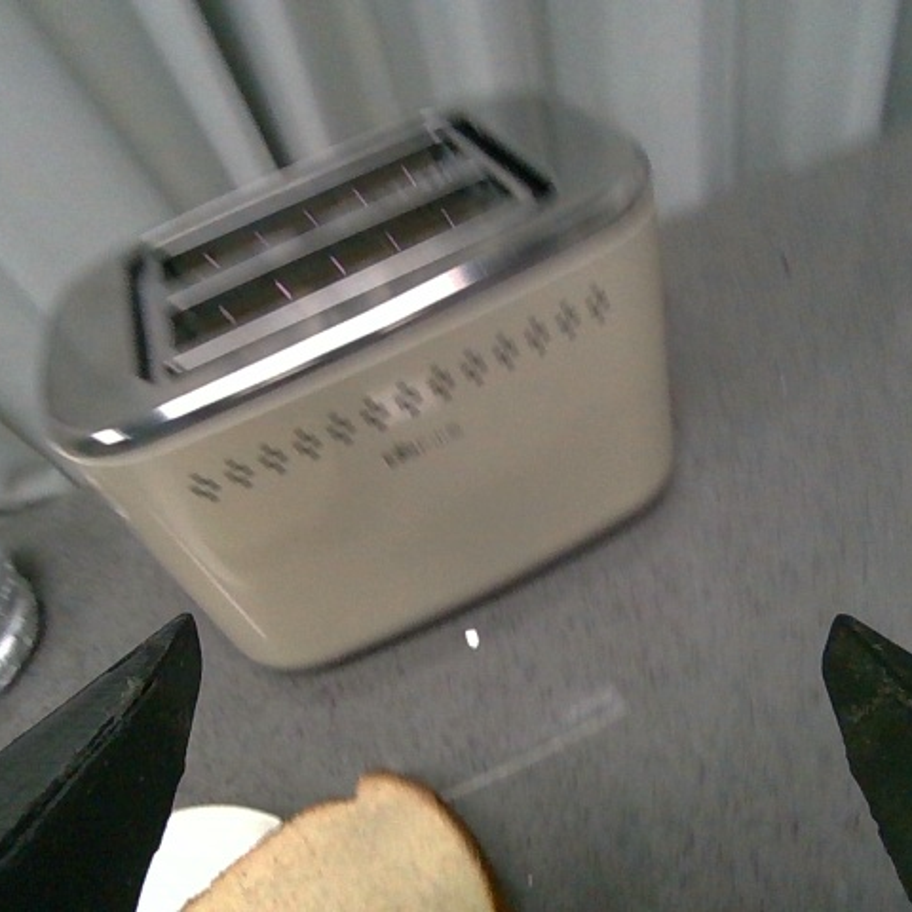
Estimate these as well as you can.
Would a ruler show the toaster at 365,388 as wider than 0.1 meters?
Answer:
yep
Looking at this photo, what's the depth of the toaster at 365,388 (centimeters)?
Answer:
around 26.3 centimeters
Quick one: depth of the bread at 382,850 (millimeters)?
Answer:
around 283 millimeters
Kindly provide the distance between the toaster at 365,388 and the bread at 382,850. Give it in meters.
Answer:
around 0.172 meters
